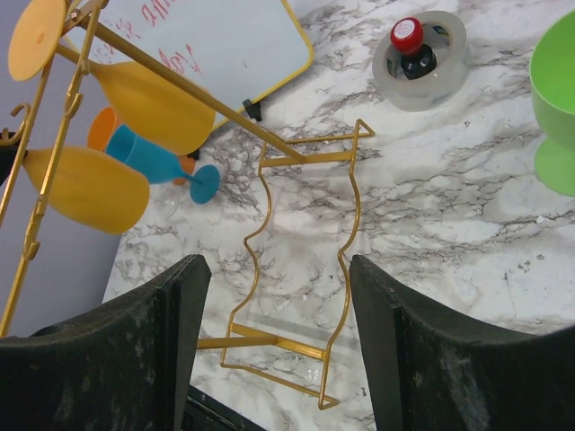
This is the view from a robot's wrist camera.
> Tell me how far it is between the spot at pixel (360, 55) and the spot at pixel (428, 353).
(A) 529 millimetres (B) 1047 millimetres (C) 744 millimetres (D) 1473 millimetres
A
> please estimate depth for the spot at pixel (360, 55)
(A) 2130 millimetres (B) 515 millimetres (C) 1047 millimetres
B
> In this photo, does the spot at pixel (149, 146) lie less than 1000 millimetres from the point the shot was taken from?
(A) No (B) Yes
B
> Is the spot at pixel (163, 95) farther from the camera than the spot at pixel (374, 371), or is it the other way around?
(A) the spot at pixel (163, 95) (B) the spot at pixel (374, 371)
A
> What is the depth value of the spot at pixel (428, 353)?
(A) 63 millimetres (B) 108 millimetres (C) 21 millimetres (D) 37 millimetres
A
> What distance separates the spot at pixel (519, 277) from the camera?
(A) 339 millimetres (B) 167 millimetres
A
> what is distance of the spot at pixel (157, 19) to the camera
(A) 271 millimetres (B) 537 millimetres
B
